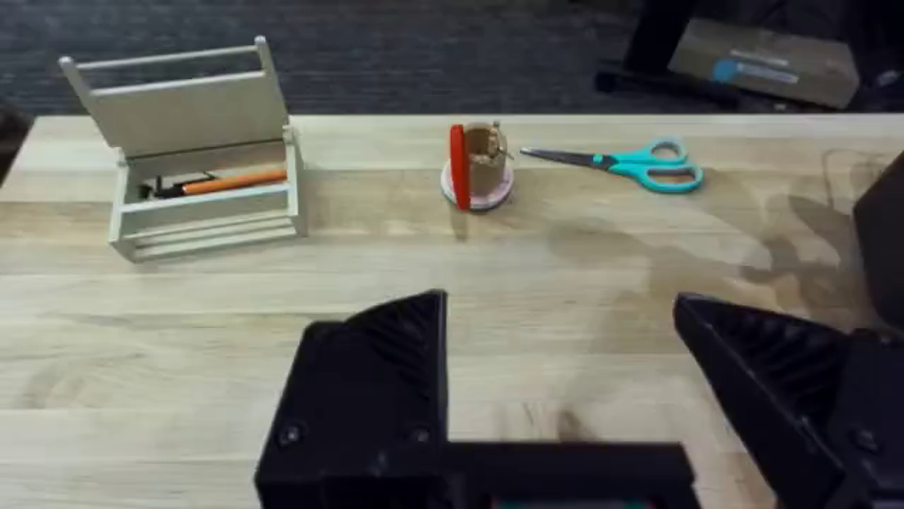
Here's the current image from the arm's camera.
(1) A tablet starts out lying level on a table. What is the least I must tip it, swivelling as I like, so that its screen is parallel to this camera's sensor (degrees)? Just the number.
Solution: 31
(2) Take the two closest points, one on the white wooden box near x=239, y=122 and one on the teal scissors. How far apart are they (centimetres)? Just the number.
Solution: 25.0
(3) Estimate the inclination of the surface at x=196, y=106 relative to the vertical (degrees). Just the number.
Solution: 8
